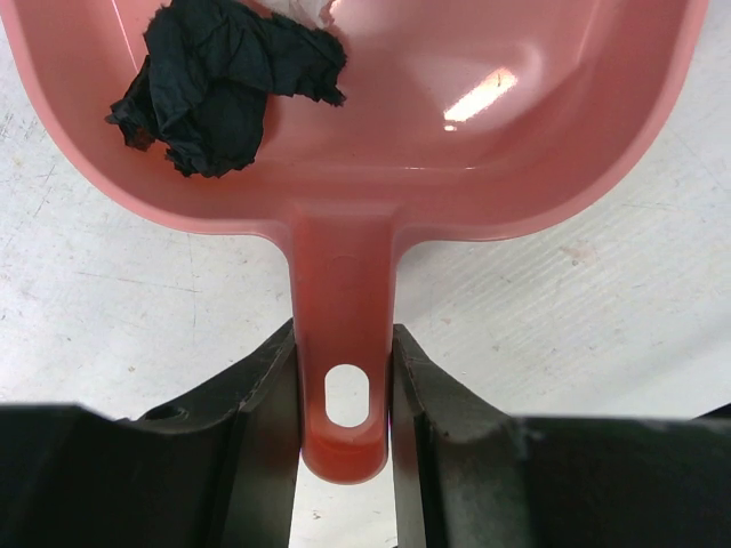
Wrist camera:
Q: Could you check if the pink dustpan @ column 480, row 171 is closer to the camera than 6.6 cm?
A: No
Q: How far are pixel column 87, row 356 and the pink dustpan @ column 480, row 171 from each other? Answer in a sentence.
A: Pixel column 87, row 356 and the pink dustpan @ column 480, row 171 sit about 18.6 cm from each other.
Q: Range to pixel column 87, row 356? Answer in a sentence.
A: The z-distance from the camera to pixel column 87, row 356 is 20.1 cm.
Q: How far from the camera would you say pixel column 696, row 230 is? Answer in a sentence.
A: In this image, the depth of pixel column 696, row 230 is roughly 15.4 cm.
Q: Tell me the distance between the camera and the table @ column 93, row 309. Answer in a sentence.
A: From where the picture was taken, the table @ column 93, row 309 is about 18.4 cm away.
Q: Pixel column 376, row 123 or pixel column 55, row 516, farther from camera? Answer in a sentence.
A: Between pixel column 376, row 123 and pixel column 55, row 516, the more distant from the lens is pixel column 376, row 123.
Q: Given pixel column 218, row 64 and pixel column 721, row 168, return the one farther from the camera. Answer in a sentence.
A: From the camera's viewpoint, the farther of pixel column 218, row 64 and pixel column 721, row 168 is pixel column 721, row 168.
Q: please estimate depth for pixel column 414, row 184
Answer in a sentence.
A: The depth of pixel column 414, row 184 is 12.5 cm.
